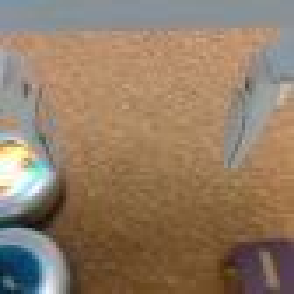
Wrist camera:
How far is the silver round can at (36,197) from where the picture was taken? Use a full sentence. Measured from the camera, the silver round can at (36,197) is 23 cm away.
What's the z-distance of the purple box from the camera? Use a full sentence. From where the picture was taken, the purple box is about 20 cm away.
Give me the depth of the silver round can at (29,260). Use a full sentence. The distance from the camera to the silver round can at (29,260) comes out to 20 cm.
